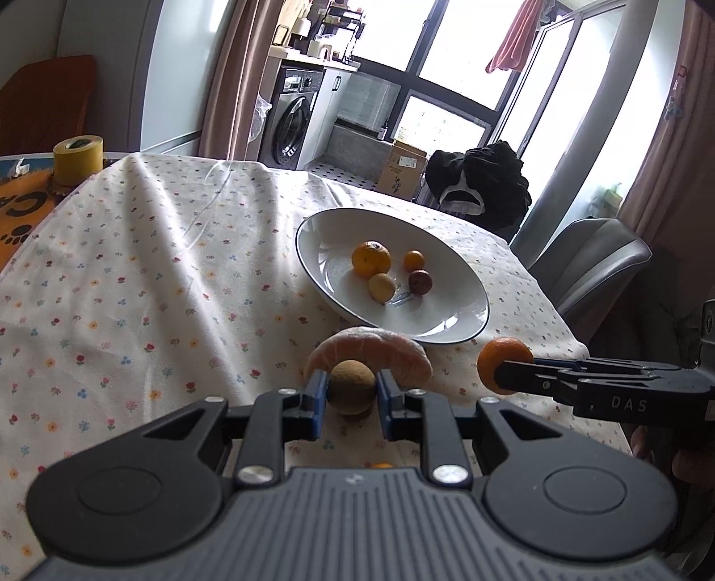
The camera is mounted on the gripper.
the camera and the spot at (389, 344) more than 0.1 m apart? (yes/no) Yes.
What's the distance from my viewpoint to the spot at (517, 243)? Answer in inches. Close to 52.9 in.
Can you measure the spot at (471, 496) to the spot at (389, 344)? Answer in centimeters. Approximately 17.9 cm.
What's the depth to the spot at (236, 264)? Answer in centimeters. About 30.6 cm from the camera.
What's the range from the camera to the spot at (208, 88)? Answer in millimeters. I'd estimate 919 mm.
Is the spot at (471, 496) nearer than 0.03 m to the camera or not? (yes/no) No.
